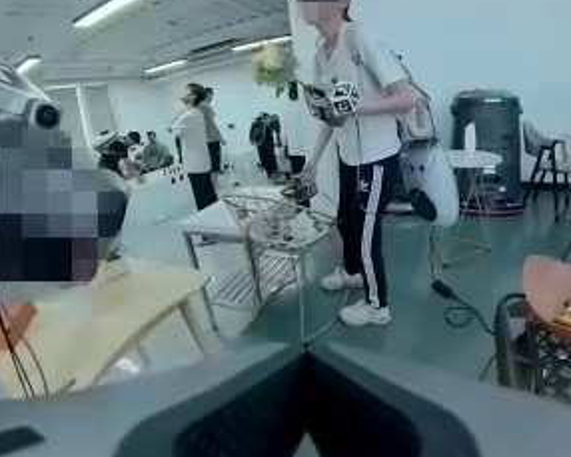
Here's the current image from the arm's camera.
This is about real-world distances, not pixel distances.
The distance of the spot at <472, 146> from the spot at <560, 100> is about 1.8 m.
Between the spot at <288, 290> and the spot at <418, 36>, the one that comes first in depth is the spot at <288, 290>.
Of the spot at <360, 242> and the spot at <534, 36>, the one farther from the camera is the spot at <534, 36>.
The camera is separated from the spot at <560, 100> by 2.2 m.
The spot at <456, 142> and the spot at <472, 146> differ in depth, and the closer of them is the spot at <472, 146>.
Between the spot at <360, 242> and the spot at <418, 36>, the distance is 2.5 m.
From the spot at <534, 36> to the spot at <288, 290> it is 3.3 m.
